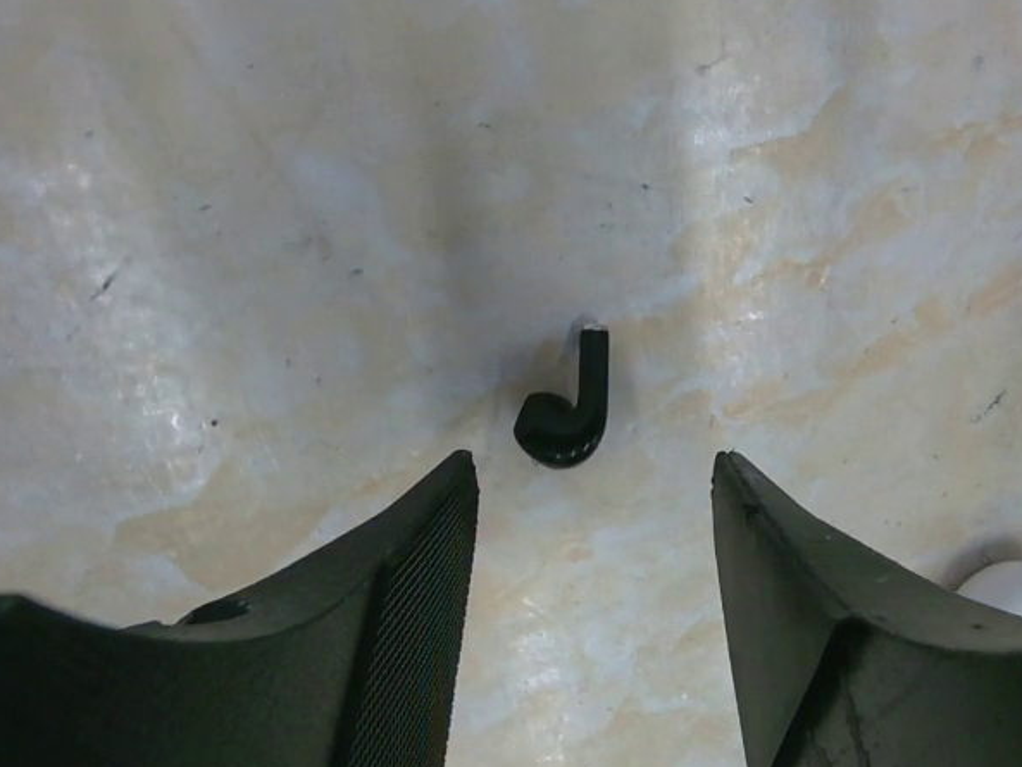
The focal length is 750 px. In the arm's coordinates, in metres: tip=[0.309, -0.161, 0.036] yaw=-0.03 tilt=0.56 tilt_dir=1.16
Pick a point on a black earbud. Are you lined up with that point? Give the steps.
Black earbud: at (555, 428)
Going straight down, the gripper lands at: (579, 438)
Error right in the picture ≈ -0.005 m
Error up in the picture ≈ 0.002 m
Picture right, in the arm's axes = (cos(yaw), sin(yaw)) = (cos(-0.03), sin(-0.03)) = (1.000, -0.030)
Picture up, in the arm's axes = (-sin(yaw), cos(yaw)) = (0.030, 1.000)
Move = error right × picture right + error up × picture up = -0.005 × (1.000, -0.030) + 0.002 × (0.030, 1.000) = (-0.005, 0.002) m
Goal = tip + move = (0.309, -0.161) + (-0.005, 0.002) = (0.304, -0.159) m
Distance to move = √((-0.005)² + 0.002²) = 0.005 m
Lined up (within 0.02 m)? 0.005 < 0.02, so yes
